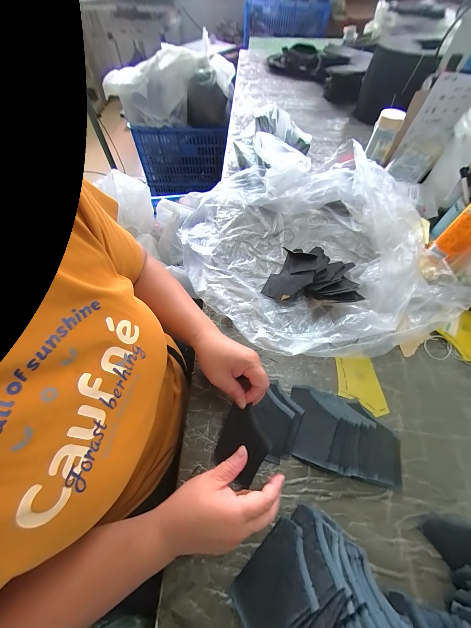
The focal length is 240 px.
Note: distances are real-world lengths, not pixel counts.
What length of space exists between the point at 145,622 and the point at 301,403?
36.9 cm

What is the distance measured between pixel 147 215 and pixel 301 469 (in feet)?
2.872

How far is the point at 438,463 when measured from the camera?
1.179ft

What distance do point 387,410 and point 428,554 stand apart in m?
0.172

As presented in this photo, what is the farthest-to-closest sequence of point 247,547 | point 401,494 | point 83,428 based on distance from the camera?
point 401,494, point 247,547, point 83,428

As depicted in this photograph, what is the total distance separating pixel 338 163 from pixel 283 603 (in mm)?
693

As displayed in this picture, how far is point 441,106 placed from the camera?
58.1 centimetres

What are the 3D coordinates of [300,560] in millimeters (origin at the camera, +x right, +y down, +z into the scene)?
(77, 291, 286)

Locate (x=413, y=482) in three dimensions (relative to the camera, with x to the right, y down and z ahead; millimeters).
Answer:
(255, 241, 346)

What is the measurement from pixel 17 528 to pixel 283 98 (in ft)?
4.470

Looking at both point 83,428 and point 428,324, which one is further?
point 428,324

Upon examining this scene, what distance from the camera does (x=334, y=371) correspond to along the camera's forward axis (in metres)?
0.428

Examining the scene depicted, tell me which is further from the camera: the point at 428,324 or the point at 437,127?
the point at 437,127

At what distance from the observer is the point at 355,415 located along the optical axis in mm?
377

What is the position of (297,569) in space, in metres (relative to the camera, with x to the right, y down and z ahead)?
(0.072, 0.297, 0.281)

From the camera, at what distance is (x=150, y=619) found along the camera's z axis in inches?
13.36

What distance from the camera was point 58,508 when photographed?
192 mm

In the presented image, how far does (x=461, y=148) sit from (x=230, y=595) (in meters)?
0.864

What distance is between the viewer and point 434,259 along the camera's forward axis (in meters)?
0.473

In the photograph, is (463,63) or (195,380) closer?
(195,380)

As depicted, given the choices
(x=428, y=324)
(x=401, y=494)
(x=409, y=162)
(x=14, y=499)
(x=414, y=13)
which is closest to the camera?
(x=14, y=499)

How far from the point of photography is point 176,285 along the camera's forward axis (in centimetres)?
40.7

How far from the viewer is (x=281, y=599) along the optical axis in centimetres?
26.8
